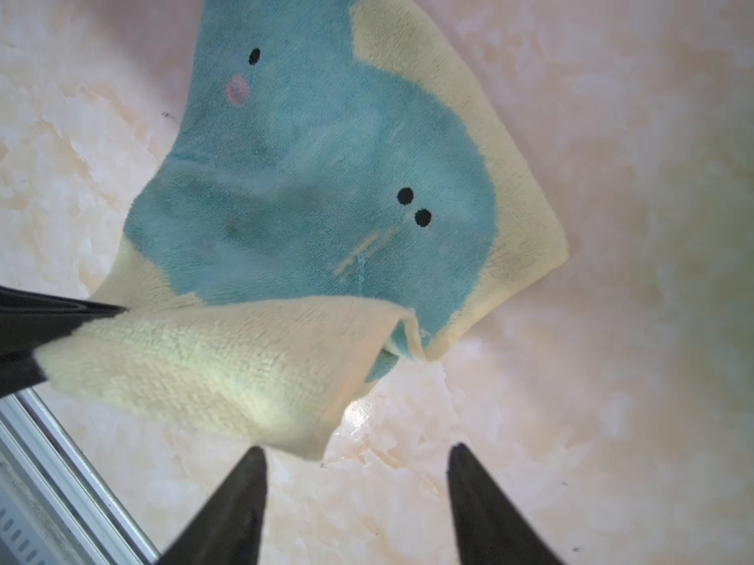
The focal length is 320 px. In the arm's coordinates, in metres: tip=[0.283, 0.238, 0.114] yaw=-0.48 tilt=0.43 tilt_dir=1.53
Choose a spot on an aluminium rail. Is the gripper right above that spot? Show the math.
Aluminium rail: pixel (66, 465)
Going straight down, the gripper lands at: (383, 355)
Error right in the image: about -0.264 m
Error up in the image: about -0.104 m
Image right, in the arm's axes = (cos(yaw), sin(yaw)) = (cos(-0.48), sin(-0.48)) = (0.887, -0.462)
Image up, in the arm's axes = (-sin(yaw), cos(yaw)) = (0.462, 0.887)
Move = error right * image right + error up * image up = -0.264 * (0.887, -0.462) + (-0.104) * (0.462, 0.887) = (-0.282, 0.030) m
Target = tip + move = (0.283, 0.238) + (-0.282, 0.030) = (0.001, 0.268) m
Length of the move = sqrt((-0.282)^2 + 0.030^2) = 0.284 m
Lined up (within 0.02 m)? 0.284 >= 0.02, so no
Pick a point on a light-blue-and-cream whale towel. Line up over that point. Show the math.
Light-blue-and-cream whale towel: pixel (306, 186)
Going straight down, the gripper lands at: (383, 355)
Error right in the image: about -0.041 m
Error up in the image: about 0.094 m
Image right, in the arm's axes = (cos(yaw), sin(yaw)) = (cos(-0.48), sin(-0.48)) = (0.887, -0.462)
Image up, in the arm's axes = (-sin(yaw), cos(yaw)) = (0.462, 0.887)
Move = error right * image right + error up * image up = -0.041 * (0.887, -0.462) + 0.094 * (0.462, 0.887) = (0.007, 0.102) m
Target = tip + move = (0.283, 0.238) + (0.007, 0.102) = (0.290, 0.340) m
Length of the move = sqrt(0.007^2 + 0.102^2) = 0.102 m
Lined up before moving (within 0.02 m)? 0.102 >= 0.02, so no
